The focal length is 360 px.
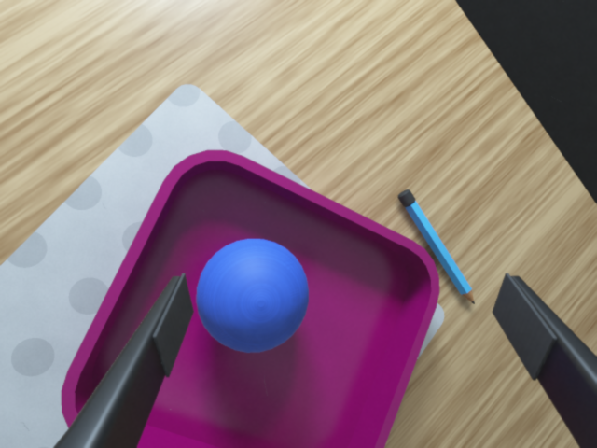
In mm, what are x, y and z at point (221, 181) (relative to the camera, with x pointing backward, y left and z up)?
(-211, 45, 25)

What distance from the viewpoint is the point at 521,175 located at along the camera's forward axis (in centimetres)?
26.6

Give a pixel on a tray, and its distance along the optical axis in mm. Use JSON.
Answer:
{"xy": [297, 379], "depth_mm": 217}

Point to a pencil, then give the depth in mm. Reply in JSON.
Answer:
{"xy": [436, 244], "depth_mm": 238}

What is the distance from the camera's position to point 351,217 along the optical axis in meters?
0.202

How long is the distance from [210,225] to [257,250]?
0.052m

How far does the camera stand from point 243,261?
0.537 ft

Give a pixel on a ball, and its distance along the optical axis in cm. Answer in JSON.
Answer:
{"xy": [252, 295], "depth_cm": 15.7}

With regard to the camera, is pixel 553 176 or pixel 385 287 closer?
pixel 385 287

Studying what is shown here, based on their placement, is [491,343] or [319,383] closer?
[319,383]

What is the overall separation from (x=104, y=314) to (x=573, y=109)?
63.2cm

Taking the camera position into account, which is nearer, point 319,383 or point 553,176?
point 319,383

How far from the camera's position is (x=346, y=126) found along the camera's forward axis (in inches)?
9.25

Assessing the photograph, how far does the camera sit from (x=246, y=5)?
8.76 inches

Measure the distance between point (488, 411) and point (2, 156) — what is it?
0.338 meters

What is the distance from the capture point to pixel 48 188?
0.193 meters

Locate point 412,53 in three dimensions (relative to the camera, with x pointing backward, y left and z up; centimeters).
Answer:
(-24.9, -7.9, 11.7)

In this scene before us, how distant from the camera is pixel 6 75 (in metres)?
0.191

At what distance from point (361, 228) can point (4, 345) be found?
0.653 ft

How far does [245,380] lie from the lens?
0.690 feet
